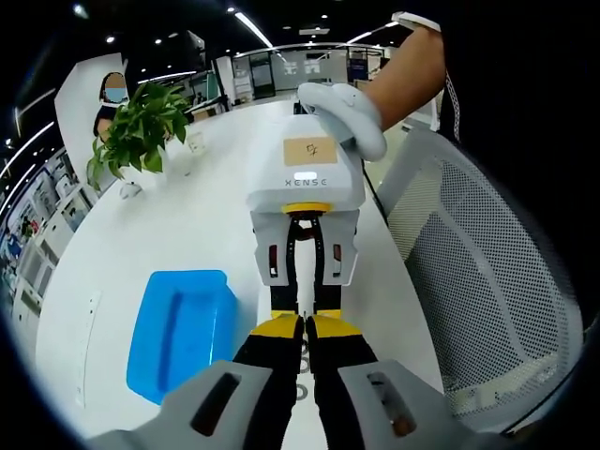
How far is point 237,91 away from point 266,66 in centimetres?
121.0

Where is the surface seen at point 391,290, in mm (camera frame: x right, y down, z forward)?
(109, 80, 222)

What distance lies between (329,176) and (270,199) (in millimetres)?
29

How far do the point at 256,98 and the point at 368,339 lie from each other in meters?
6.622

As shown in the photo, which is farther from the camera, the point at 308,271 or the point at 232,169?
the point at 232,169

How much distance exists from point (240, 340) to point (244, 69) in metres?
6.698

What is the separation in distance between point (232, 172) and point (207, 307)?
374mm

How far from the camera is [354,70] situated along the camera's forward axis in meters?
4.344

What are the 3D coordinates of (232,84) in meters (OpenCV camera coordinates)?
(-2.171, -4.305, 4.628)

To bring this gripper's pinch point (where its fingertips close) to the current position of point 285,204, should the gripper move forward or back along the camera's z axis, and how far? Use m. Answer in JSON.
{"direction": "back", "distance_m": 0.020}

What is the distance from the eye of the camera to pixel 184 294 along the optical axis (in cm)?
23.0

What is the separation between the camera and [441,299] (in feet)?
0.716

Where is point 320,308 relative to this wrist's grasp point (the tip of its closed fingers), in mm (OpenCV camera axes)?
(9, 8, 34)

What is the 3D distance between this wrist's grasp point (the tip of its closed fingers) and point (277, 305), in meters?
0.044

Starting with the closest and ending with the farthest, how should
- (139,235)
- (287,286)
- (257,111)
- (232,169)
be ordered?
(287,286), (139,235), (232,169), (257,111)

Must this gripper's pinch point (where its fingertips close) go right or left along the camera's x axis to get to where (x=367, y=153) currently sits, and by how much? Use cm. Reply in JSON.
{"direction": "right", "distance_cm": 3.2}

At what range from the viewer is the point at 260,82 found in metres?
4.792

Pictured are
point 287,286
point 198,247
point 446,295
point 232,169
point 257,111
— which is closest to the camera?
point 287,286

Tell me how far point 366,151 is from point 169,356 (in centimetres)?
29.9

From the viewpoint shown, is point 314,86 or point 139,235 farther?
point 139,235

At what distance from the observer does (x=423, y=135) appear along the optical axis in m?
0.247

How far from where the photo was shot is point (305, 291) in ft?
0.774

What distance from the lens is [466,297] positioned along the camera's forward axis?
17.5 cm

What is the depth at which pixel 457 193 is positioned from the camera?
0.697ft

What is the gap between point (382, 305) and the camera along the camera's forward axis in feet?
0.688

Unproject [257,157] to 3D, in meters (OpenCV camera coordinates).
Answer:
(-0.023, -0.033, 0.091)

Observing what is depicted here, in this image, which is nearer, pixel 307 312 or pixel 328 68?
pixel 307 312
